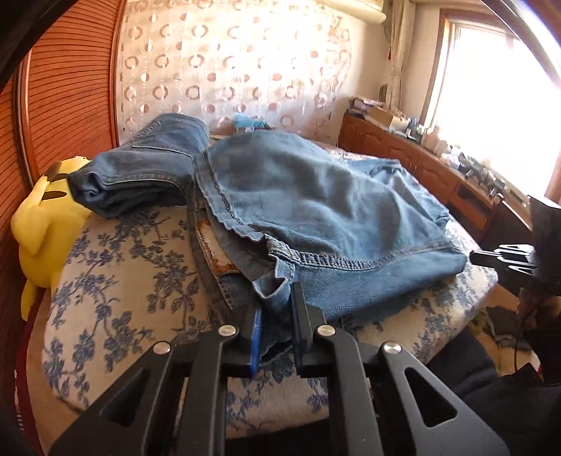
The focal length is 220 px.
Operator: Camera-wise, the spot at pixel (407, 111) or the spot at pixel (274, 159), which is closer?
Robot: the spot at pixel (274, 159)
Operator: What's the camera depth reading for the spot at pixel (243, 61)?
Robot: 149 cm
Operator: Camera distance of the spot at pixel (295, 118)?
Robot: 197 cm
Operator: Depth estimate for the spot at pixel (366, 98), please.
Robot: 184 cm
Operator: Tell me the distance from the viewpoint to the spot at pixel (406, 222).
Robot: 24 cm
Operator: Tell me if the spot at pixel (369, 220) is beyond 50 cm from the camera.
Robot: nope
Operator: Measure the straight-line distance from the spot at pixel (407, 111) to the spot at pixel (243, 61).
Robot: 166 cm
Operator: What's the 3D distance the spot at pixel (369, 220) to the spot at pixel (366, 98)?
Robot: 232 cm
